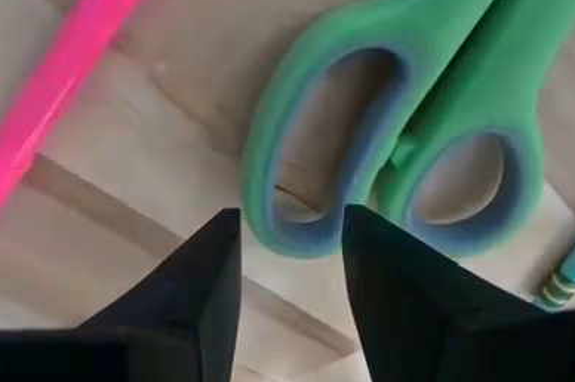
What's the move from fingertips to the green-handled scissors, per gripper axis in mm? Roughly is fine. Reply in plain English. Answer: 34 mm to the right, 47 mm up and 2 mm back, relative to the hand.
